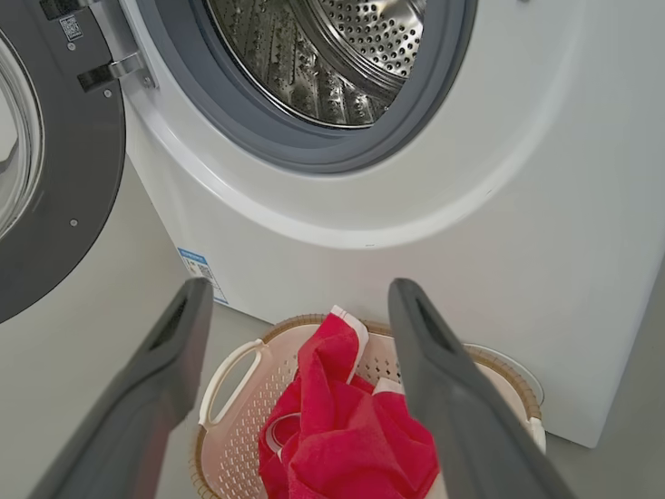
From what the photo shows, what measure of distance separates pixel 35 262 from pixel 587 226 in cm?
56.2

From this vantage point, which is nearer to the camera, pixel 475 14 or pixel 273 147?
pixel 475 14

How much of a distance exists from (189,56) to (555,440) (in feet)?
1.996

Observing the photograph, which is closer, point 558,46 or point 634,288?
point 558,46

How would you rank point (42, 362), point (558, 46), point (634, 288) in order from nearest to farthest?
1. point (558, 46)
2. point (634, 288)
3. point (42, 362)

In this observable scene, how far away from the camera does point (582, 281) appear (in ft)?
1.225

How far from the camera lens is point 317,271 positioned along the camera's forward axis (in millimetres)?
550

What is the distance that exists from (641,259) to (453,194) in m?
0.145

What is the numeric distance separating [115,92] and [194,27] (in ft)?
0.393

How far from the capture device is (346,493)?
1.256 ft

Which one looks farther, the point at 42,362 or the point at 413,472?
the point at 42,362

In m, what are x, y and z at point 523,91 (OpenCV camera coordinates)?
(0.132, -0.111, 0.324)

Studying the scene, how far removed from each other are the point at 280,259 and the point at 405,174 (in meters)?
0.222

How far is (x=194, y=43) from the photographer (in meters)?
0.506

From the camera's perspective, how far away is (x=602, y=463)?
50.9 centimetres

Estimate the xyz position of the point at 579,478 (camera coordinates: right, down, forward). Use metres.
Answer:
(0.267, 0.249, 0.499)

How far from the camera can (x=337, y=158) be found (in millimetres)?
448

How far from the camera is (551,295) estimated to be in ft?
1.303

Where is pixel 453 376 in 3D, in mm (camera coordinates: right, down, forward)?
(21, 23, 80)

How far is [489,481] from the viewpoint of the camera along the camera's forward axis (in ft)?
0.211

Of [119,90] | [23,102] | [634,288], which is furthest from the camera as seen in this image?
[119,90]

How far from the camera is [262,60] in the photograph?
71.6 centimetres

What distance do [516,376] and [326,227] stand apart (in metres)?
0.247
